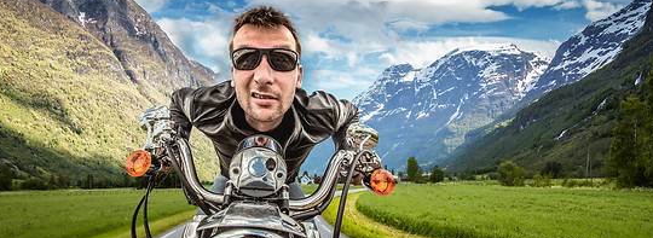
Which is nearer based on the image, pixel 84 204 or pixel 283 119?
pixel 283 119

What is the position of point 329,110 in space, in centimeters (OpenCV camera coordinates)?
(2, -5, 268)

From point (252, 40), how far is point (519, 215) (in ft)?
71.8

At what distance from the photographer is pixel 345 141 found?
2.61 metres

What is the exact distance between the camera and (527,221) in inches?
687

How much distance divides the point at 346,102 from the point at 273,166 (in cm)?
135

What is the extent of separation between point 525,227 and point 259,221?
16.3m

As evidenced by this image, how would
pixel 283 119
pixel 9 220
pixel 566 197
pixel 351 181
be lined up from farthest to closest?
pixel 566 197
pixel 9 220
pixel 283 119
pixel 351 181

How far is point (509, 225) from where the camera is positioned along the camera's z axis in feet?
52.1

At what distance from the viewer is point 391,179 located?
200 centimetres

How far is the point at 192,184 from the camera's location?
6.22ft

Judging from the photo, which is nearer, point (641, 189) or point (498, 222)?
point (498, 222)

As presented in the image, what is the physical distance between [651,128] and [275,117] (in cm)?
5037

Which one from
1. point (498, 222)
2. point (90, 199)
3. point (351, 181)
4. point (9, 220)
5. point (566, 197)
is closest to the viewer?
point (351, 181)

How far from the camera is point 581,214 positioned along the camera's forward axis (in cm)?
2124

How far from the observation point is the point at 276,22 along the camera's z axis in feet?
7.23

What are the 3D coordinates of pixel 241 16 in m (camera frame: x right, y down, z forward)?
(-0.48, -0.58, 2.37)

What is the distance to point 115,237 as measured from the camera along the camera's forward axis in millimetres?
15144

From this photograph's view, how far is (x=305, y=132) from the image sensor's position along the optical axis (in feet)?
8.65

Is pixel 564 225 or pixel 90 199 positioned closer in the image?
pixel 564 225

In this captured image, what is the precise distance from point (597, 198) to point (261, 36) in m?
37.0

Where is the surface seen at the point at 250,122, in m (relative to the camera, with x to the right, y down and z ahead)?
(-0.43, 0.02, 2.39)

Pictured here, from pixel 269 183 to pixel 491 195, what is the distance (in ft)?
144
